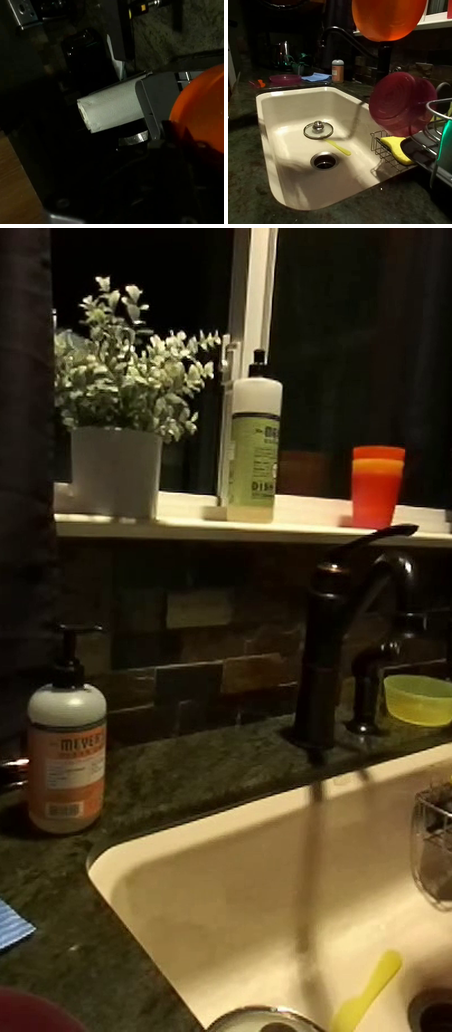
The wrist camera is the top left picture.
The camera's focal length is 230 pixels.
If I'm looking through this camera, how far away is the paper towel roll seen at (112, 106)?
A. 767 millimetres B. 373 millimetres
A

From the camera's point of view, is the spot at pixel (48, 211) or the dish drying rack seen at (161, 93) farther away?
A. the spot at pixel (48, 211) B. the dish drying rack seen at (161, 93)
B

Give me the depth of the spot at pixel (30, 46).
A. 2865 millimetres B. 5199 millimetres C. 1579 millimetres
C

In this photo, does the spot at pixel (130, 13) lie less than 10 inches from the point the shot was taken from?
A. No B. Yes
A

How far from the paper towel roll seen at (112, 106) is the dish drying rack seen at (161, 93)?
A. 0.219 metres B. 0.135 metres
A

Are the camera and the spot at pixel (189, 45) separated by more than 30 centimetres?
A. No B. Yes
B

